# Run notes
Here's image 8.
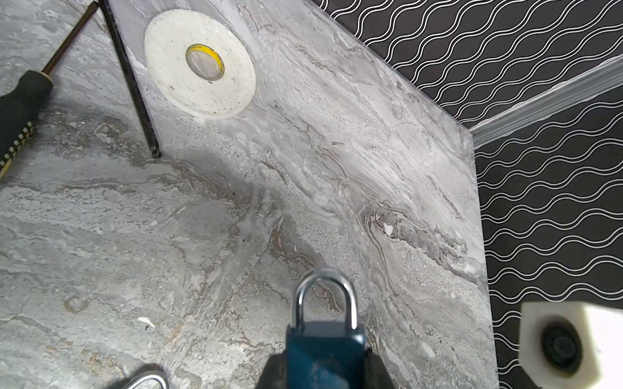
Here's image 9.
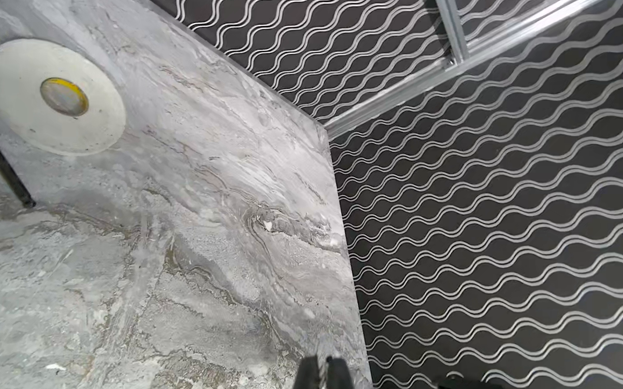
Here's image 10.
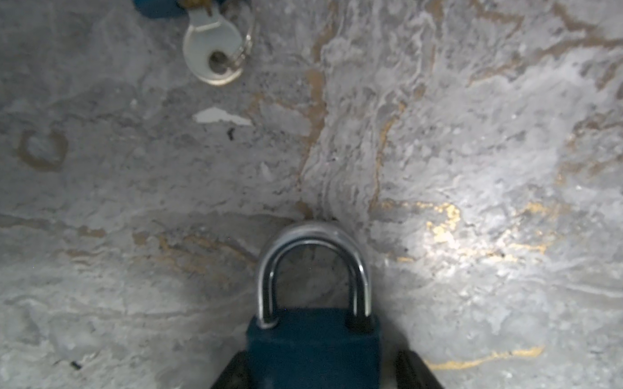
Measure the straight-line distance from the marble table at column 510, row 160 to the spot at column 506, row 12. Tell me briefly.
Roughly 3.3 cm.
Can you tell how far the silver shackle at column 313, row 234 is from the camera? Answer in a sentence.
It's 8.1 cm away.
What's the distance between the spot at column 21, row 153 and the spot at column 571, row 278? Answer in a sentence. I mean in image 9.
It's about 80.5 cm.
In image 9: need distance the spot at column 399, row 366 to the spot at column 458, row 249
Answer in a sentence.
That's roughly 29.2 cm.
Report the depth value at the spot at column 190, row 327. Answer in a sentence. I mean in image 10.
The depth is 9.6 cm.
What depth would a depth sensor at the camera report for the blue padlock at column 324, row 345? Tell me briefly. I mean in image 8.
8.6 cm from the camera.
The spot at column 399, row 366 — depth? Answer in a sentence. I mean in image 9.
That's 68.7 cm.
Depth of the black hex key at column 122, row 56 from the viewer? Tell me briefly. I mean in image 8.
Depth: 29.8 cm.
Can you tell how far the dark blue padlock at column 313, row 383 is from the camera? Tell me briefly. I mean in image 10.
7.9 cm from the camera.
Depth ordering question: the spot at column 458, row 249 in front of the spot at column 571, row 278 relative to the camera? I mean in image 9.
no
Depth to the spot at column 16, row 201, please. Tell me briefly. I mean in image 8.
Maybe 23.4 cm.
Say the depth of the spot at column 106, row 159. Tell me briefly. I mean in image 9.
Around 36.5 cm.
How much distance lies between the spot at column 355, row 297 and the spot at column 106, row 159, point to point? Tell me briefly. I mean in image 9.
About 57.2 cm, straight-line.
